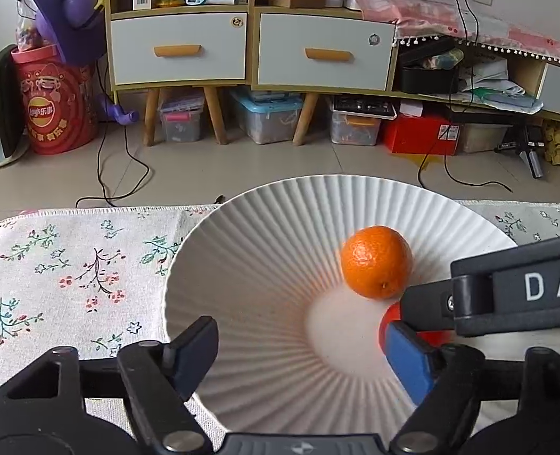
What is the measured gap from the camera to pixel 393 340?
0.121 metres

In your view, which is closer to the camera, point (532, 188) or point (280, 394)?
point (280, 394)

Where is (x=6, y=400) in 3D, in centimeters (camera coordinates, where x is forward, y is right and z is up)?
(6.2, -5.7, -3.5)

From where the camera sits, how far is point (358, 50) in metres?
0.949

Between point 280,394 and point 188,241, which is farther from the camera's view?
point 188,241

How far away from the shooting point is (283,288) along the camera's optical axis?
0.729 feet

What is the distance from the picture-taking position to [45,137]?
103.0cm

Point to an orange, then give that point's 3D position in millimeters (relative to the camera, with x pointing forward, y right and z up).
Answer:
(377, 262), at (198, 49, -18)

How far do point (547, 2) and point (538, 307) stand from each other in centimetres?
161.6

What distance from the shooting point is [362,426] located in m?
0.150

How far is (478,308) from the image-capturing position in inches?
3.19

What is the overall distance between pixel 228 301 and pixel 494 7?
1.453m

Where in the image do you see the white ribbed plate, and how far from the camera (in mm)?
(260, 232), 237 mm

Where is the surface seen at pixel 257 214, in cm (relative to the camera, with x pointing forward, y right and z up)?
(24.2, -1.4, 0.8)

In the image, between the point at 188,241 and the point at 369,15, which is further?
the point at 369,15

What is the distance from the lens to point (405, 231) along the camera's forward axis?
25.0 cm

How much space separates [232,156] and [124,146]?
1.088ft

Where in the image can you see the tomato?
[425,336]

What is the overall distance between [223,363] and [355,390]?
0.064 m

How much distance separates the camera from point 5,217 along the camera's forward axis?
0.824 metres

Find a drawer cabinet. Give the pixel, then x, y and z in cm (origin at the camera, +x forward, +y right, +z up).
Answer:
(254, 47), at (92.9, -6.8, 45.4)
